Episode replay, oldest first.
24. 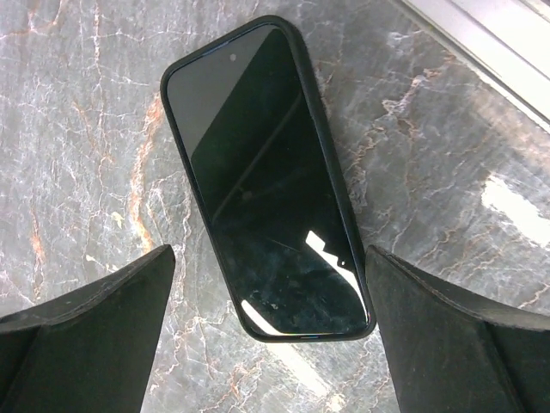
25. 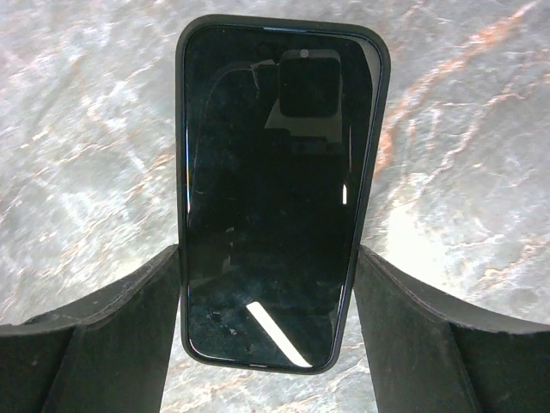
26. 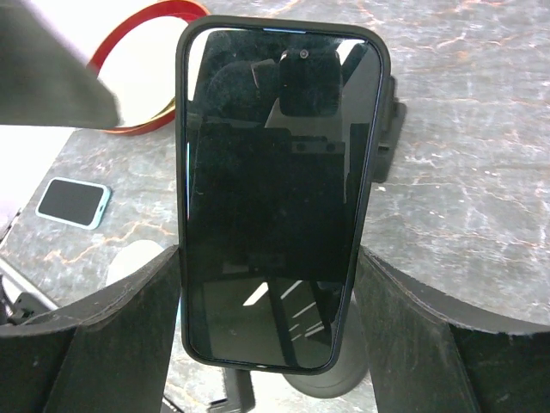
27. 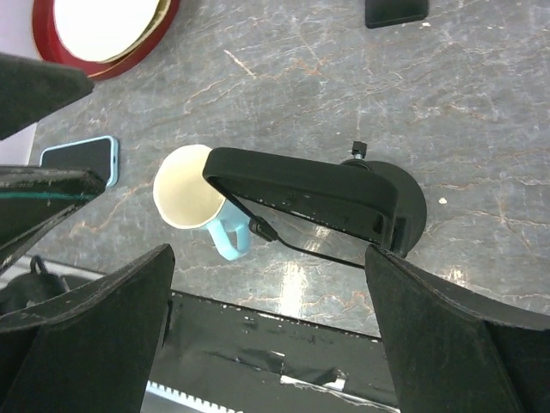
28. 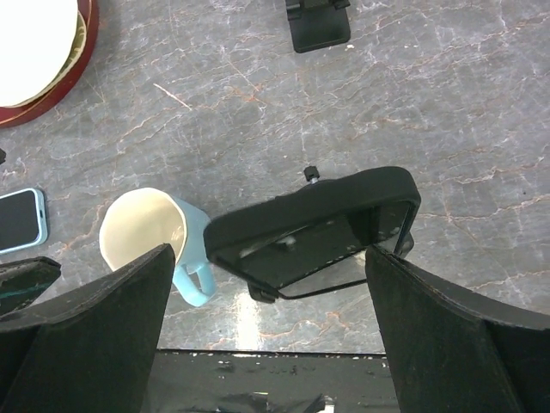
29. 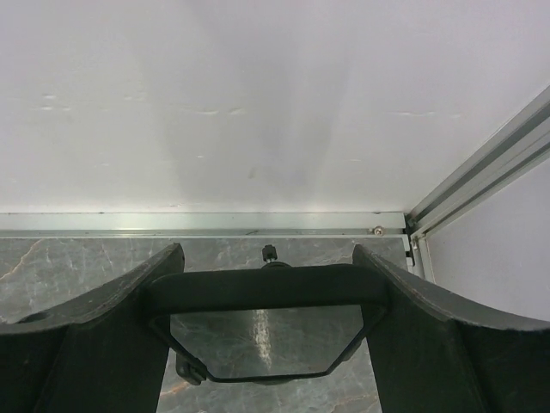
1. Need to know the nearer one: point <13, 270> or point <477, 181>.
point <477, 181>
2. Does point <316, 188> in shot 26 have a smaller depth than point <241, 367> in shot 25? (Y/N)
Y
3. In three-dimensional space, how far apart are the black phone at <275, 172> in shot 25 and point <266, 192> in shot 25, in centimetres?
0.9
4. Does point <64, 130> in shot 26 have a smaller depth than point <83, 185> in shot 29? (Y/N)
N
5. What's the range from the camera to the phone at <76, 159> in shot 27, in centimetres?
51.4
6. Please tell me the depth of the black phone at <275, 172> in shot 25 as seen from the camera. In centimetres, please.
12.8
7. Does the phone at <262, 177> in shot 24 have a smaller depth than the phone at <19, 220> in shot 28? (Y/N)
Y
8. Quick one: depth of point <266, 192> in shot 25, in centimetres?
13.1
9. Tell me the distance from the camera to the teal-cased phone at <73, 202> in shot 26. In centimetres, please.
58.1
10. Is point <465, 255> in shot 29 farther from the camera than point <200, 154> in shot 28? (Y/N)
N
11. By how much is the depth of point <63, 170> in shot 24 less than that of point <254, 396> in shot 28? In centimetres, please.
13.1
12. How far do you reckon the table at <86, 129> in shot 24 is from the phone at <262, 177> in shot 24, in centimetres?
12.6
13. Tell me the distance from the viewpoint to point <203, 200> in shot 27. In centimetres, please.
35.2
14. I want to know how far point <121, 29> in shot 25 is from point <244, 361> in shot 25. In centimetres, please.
21.6
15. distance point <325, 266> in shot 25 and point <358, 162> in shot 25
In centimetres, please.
4.5
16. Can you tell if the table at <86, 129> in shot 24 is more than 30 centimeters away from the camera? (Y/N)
N
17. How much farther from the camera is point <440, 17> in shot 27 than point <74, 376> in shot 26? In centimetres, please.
31.0
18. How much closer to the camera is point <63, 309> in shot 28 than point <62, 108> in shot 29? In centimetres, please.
15.6
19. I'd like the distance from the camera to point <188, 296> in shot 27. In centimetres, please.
42.8
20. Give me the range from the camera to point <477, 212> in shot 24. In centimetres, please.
13.7
